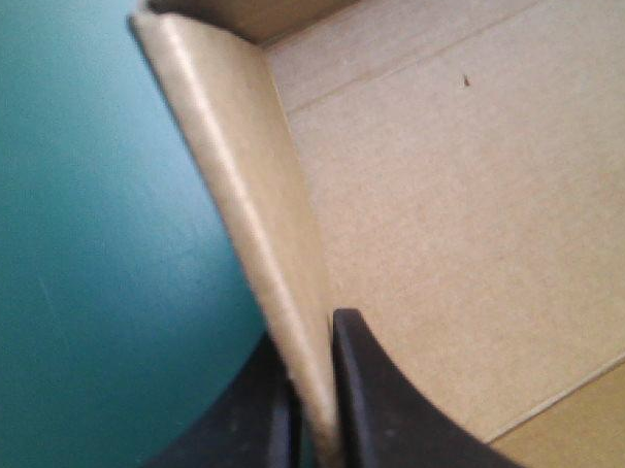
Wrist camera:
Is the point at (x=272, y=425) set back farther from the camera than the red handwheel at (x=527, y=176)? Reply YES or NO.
not in view

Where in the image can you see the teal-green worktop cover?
(x=91, y=251)

